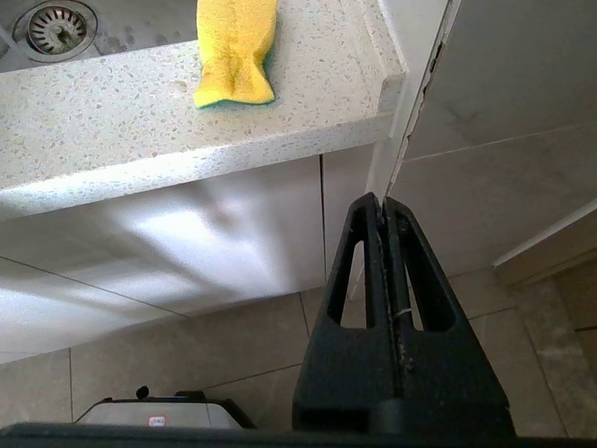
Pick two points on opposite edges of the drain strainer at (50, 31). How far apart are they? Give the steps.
Real size ≈ 12.6 cm
Edges: (13, 31), (95, 31)
Size in the image = 95 - 13 = 82 px
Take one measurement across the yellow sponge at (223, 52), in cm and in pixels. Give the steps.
Real size ≈ 5.0 cm
Edges: (199, 52), (266, 54)
Size in the image = √((266 - 199)² + (54 - 52)²) = 67 px
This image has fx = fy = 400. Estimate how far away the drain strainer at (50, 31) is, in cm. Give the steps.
Distance from the camera = focal length · real size / size in the image = 400 · 12.6 / 82 = 61.5 cm
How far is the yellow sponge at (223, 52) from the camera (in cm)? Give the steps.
Distance from the camera = focal length · real size / size in the image = 400 · 5.0 / 67 = 29.9 cm
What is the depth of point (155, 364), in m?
1.109
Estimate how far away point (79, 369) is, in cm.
110.4
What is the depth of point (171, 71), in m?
0.316
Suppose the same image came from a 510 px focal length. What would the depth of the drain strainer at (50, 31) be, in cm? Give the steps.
Distance from the camera = focal length · real size / size in the image = 510 · 12.6 / 82 = 78.4 cm
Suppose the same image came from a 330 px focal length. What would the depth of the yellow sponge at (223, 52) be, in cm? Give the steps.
Distance from the camera = focal length · real size / size in the image = 330 · 5.0 / 67 = 24.6 cm
